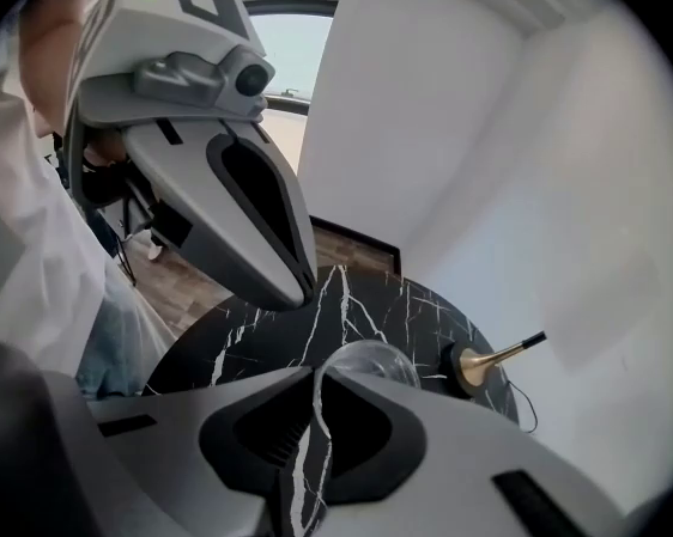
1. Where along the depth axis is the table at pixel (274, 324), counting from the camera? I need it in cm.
The table at pixel (274, 324) sits about 28.8 cm away.
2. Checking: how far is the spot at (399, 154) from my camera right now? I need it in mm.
1107 mm from the camera.
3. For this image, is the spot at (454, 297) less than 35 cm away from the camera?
No
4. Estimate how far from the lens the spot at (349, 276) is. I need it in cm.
Roughly 40.9 cm.
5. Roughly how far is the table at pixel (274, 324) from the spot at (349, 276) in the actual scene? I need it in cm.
Around 19.5 cm.
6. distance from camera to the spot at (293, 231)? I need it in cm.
The spot at (293, 231) sits about 8.9 cm away.
